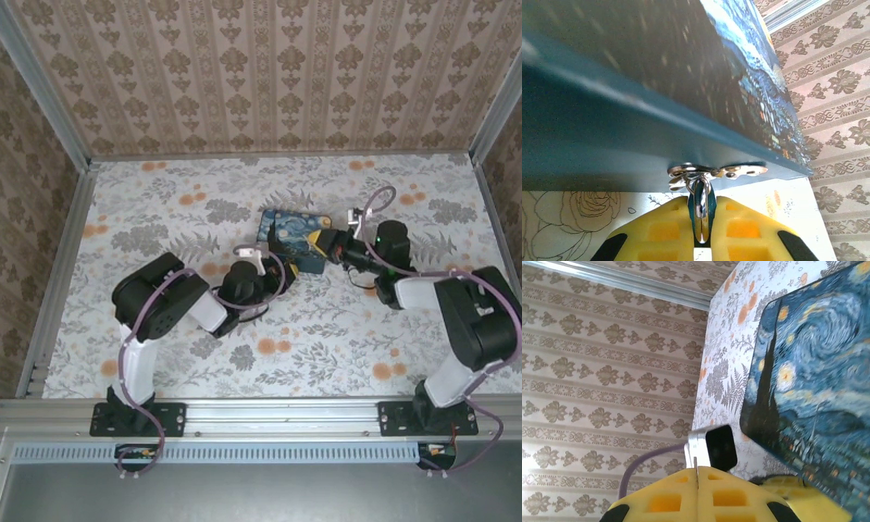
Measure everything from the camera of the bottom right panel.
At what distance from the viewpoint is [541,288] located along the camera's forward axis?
693 mm

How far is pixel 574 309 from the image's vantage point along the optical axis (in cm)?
71.5

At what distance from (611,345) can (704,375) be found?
0.33 metres

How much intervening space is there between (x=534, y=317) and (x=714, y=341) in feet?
1.86

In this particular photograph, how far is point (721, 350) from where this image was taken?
1.827ft

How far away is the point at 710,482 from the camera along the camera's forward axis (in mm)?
76

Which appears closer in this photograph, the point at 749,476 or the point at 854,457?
the point at 854,457

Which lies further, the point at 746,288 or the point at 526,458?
the point at 526,458

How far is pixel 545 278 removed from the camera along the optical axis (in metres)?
0.70

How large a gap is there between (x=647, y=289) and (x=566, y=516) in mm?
785

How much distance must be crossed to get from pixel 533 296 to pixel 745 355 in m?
0.70

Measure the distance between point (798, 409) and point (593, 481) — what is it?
29.52 inches

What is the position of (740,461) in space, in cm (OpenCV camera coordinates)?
(7.3, 11.7, 36.9)

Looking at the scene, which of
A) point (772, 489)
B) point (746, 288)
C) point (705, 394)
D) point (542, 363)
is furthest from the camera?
point (542, 363)

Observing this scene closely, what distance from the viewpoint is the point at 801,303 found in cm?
16.2

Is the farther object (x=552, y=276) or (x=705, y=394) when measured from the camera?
(x=552, y=276)

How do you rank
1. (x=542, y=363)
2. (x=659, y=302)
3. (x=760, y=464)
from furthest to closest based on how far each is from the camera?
1. (x=659, y=302)
2. (x=542, y=363)
3. (x=760, y=464)

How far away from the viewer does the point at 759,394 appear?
20.0 centimetres

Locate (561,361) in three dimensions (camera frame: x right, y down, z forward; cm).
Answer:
(-43.1, -9.7, 70.2)

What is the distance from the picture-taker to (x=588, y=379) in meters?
0.72

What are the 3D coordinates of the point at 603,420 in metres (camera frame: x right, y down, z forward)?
(-0.306, 0.095, 0.728)

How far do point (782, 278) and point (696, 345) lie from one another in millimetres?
500

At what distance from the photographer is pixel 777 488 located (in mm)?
175
